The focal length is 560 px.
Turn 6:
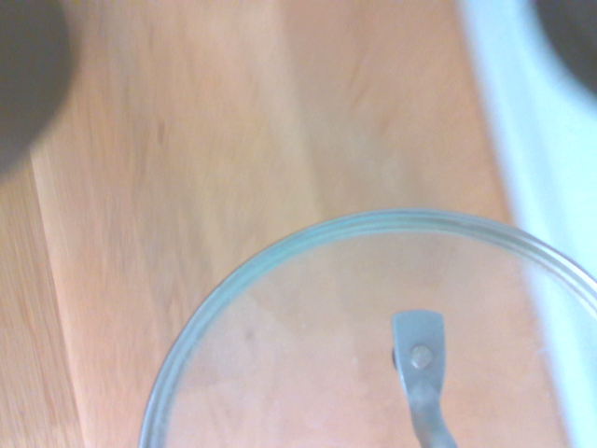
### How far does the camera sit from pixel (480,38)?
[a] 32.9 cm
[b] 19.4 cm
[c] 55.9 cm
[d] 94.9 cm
a

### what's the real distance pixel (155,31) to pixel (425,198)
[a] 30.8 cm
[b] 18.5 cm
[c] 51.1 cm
b

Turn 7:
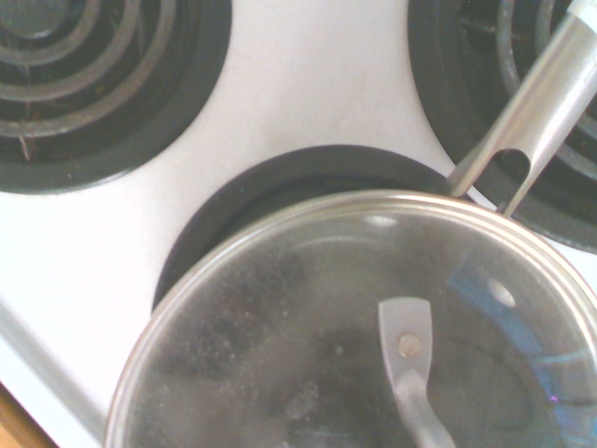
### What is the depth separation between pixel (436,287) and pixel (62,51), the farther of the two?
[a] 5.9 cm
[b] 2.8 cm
a

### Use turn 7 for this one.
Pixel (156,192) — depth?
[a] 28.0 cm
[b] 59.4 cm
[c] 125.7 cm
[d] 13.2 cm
a

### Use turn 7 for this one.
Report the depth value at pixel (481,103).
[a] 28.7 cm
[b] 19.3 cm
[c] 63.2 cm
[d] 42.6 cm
a

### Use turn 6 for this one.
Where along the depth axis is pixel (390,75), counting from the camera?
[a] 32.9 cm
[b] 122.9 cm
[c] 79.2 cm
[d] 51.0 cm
a

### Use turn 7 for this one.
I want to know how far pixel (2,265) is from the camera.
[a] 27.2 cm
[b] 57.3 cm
a

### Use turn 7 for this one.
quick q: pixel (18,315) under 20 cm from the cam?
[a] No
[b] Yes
a

